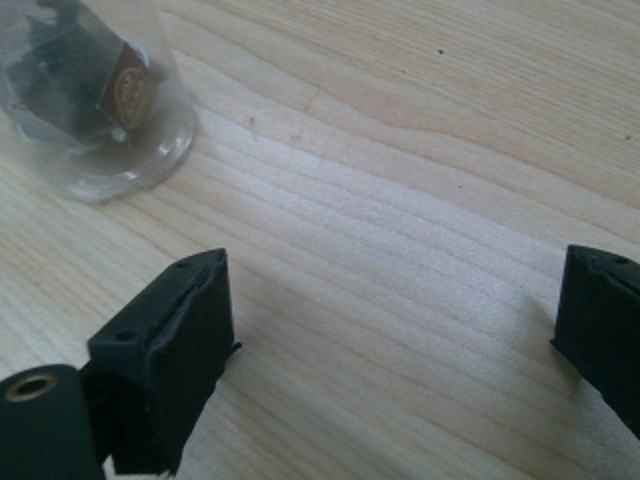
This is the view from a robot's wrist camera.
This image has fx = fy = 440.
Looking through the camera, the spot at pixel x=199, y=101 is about 0.14 meters away.
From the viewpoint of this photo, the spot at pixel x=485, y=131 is 0.13 meters away.
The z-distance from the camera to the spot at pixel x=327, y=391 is 0.10 meters.
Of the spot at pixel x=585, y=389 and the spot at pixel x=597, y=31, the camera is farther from the spot at pixel x=597, y=31.
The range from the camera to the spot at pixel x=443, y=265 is 0.11 meters.
